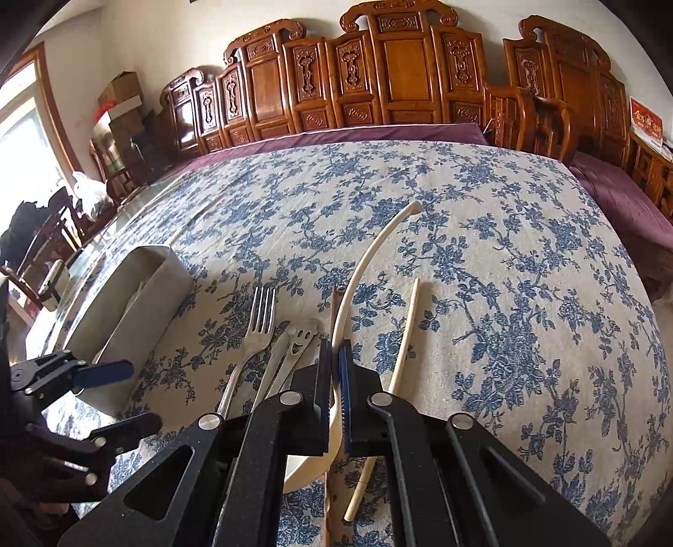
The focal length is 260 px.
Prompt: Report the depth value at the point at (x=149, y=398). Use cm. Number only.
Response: 18.6

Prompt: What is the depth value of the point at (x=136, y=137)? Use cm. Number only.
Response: 117.2

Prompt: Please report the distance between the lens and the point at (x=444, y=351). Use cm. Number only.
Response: 17.3

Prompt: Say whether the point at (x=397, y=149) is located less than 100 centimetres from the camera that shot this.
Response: yes

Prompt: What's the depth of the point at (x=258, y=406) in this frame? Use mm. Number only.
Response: 74

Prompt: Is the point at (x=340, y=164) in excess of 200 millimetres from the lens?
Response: yes

